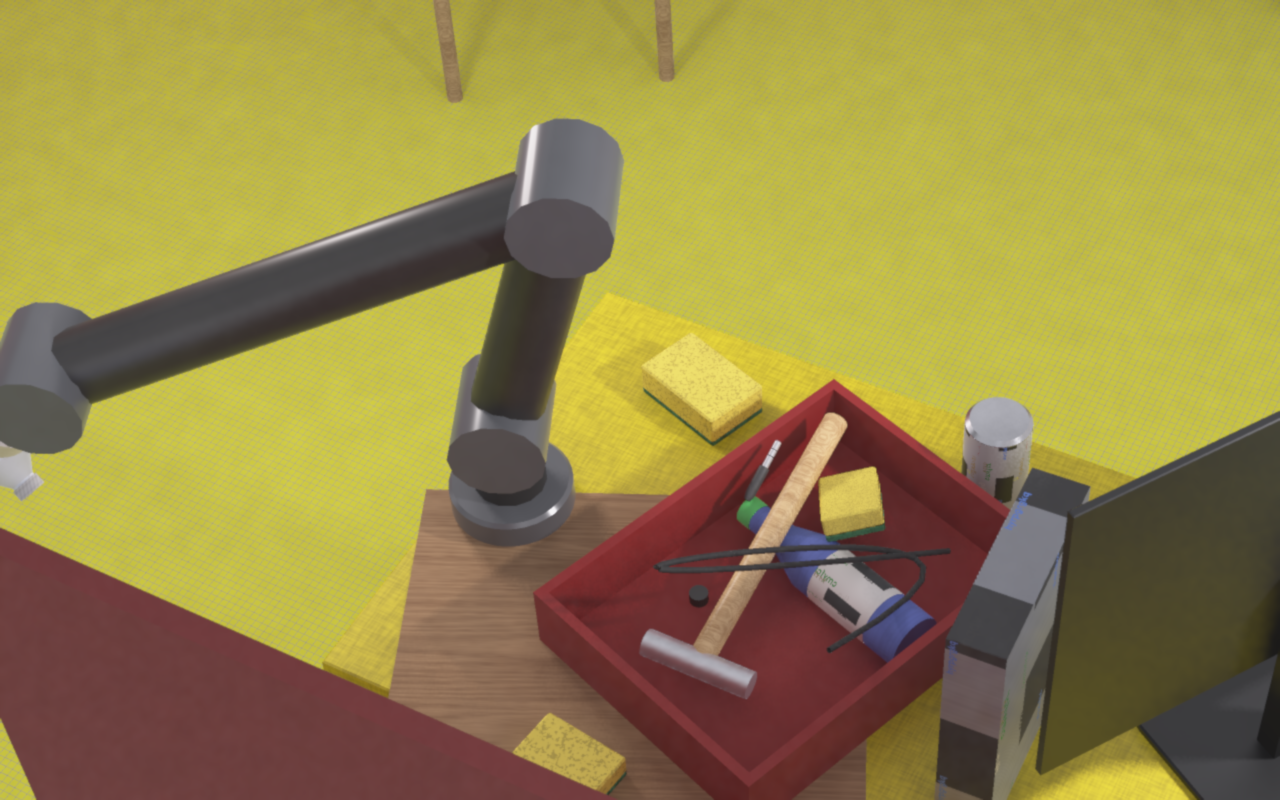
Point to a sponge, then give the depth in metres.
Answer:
(573, 754), 2.144 metres

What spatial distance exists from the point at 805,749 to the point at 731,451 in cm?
35.4

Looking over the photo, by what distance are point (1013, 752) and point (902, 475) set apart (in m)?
0.38

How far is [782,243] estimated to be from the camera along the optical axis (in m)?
3.86

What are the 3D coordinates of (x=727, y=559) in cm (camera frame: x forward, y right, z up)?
(232.1, 8.7, -15.9)

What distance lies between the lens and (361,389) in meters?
3.68

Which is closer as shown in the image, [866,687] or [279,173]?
[866,687]

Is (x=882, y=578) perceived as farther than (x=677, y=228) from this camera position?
No

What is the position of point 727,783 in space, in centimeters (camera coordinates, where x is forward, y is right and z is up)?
(208.8, 7.8, -34.4)

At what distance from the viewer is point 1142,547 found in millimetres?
1802

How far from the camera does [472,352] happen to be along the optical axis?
3725mm

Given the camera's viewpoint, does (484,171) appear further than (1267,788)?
Yes

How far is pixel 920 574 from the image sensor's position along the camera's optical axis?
223.3 centimetres

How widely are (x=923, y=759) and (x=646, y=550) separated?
345 millimetres

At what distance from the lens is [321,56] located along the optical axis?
4.26 metres

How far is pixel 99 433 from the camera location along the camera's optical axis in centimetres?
364.8

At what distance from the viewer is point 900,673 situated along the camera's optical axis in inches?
84.33

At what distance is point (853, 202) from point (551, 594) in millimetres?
1829
